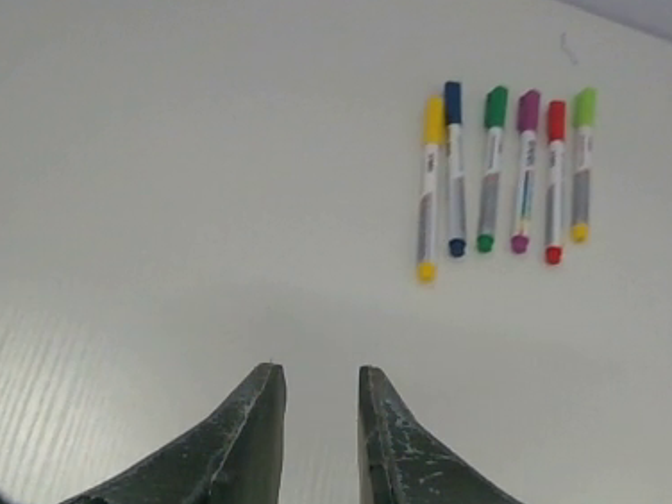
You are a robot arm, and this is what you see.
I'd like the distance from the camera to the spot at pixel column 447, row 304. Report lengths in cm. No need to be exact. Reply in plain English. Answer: Estimated at 39 centimeters.
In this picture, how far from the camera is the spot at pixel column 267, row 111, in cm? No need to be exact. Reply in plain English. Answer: Roughly 44 centimeters.
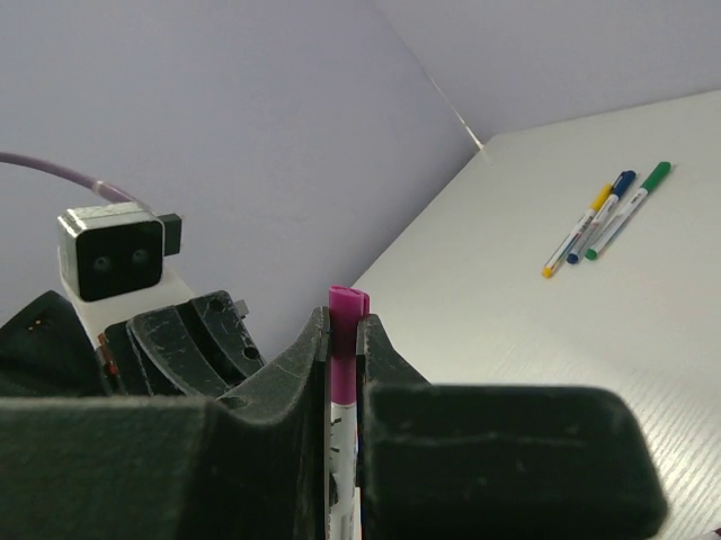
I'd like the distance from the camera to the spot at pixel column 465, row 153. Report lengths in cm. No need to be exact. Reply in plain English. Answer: Estimated at 94 centimeters.
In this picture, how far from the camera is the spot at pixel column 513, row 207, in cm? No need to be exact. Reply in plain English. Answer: Roughly 63 centimeters.
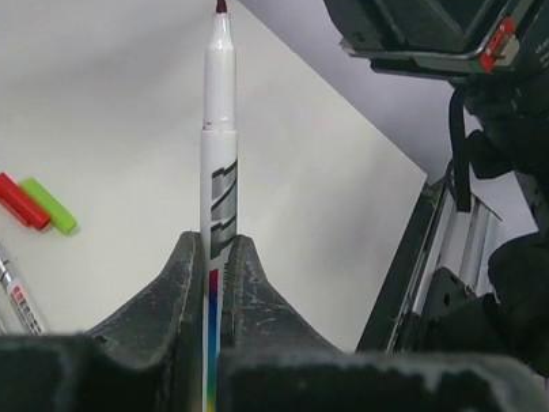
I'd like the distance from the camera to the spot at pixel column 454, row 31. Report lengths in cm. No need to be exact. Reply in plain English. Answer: Estimated at 18 centimeters.
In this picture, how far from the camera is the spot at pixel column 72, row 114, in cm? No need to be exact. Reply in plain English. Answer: Roughly 39 centimeters.
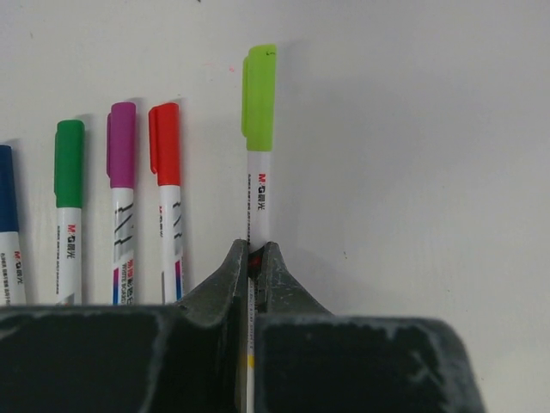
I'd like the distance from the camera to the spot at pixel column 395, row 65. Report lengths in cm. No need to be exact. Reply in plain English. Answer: Estimated at 19 centimeters.
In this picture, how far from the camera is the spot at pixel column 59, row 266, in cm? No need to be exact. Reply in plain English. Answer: Roughly 15 centimeters.
